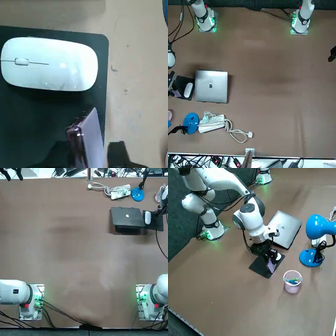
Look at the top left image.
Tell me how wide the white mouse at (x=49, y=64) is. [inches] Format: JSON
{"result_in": 2.3}

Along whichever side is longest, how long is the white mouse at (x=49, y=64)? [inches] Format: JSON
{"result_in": 4.3}

